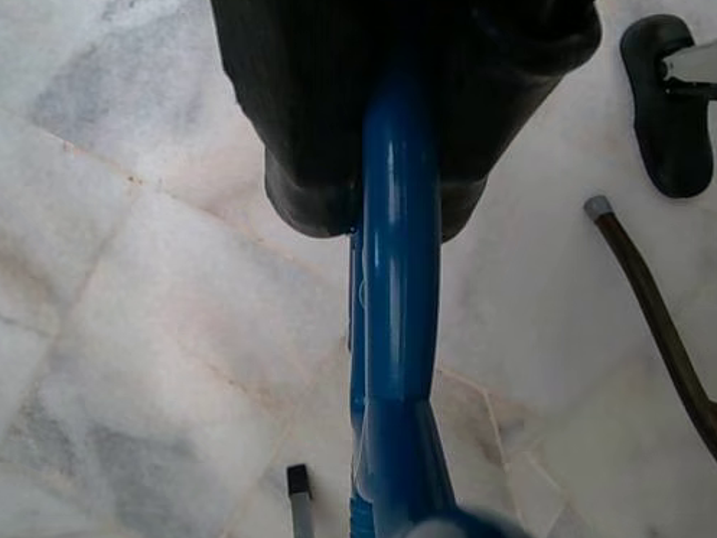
Would you say pixel (377, 369) is behind the stand at (665, 95), depth-wise, from the camera's view?
no
How far away from the viewer does the tiled floor at (61, 270) sit? Reply in plain English.
Looking through the camera, the tiled floor at (61, 270) is about 0.629 meters away.
I need the actual distance from the stand at (665, 95) to the tiled floor at (61, 270), not the on-screen one. Reply in plain English.
distance from the stand at (665, 95) to the tiled floor at (61, 270) is roughly 0.680 meters
Give the depth of pixel (48, 292) relative to the camera. Reply in plain English.
The range from the camera to pixel (48, 292) is 0.620 meters.
Please compute the straight-line distance between pixel (123, 344) and pixel (515, 371). Reply in plain English.
A straight line from pixel (123, 344) to pixel (515, 371) would be 0.434 meters long.
Looking at this photo, what's the depth of pixel (621, 489)? Reply in plain English.
Along the camera's viewing axis, pixel (621, 489) is 0.653 meters out.
So how far away from us is pixel (652, 456) in this picture? Reply in plain English.
The z-distance from the camera to pixel (652, 456) is 0.650 meters.
